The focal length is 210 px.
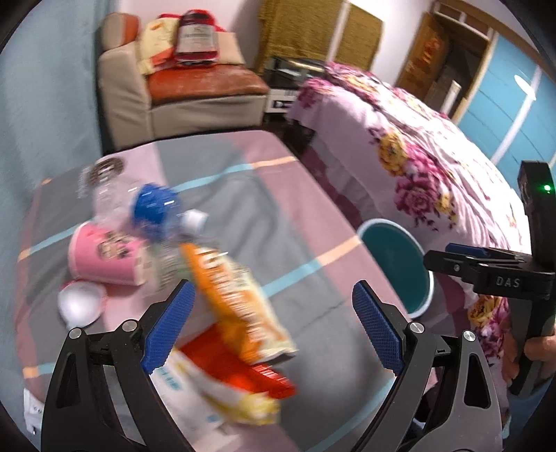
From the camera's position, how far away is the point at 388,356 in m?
0.065

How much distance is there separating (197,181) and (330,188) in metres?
0.512

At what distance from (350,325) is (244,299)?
16.0cm

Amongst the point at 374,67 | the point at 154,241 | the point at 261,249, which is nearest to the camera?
the point at 154,241

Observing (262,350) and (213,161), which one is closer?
(262,350)

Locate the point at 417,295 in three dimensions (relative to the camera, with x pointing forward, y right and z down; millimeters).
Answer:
(397, 338, 160)

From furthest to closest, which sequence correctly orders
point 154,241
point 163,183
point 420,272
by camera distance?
1. point 420,272
2. point 163,183
3. point 154,241

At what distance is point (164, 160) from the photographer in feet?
1.124

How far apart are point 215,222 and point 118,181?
147 mm

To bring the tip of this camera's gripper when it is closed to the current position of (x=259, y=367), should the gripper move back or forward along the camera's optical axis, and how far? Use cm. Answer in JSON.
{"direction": "forward", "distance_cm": 2.4}

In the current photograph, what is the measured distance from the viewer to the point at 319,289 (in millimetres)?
261

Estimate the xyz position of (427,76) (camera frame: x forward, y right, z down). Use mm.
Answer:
(2048, 2440, -2369)

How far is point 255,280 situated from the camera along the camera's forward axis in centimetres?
25.3

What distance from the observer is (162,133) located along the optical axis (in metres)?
0.928

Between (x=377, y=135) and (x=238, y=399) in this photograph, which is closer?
(x=238, y=399)

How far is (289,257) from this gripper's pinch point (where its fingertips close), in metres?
0.151

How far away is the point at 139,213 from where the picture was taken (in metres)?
0.212

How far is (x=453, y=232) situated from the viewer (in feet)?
1.205

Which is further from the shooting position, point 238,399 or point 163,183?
point 163,183

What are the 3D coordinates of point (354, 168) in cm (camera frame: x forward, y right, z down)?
(60.3, 25.0, -17.8)

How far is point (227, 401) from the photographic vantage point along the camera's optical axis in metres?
0.125

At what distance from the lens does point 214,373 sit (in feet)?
0.477

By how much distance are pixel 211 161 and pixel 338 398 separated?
0.410 meters

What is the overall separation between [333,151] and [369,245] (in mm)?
335

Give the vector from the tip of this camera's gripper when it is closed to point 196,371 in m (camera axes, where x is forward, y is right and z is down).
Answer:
(0.016, -0.066, 0.092)

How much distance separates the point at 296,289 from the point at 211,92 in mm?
1025

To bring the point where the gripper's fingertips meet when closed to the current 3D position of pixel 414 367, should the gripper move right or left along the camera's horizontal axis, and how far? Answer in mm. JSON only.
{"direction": "right", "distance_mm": 47}
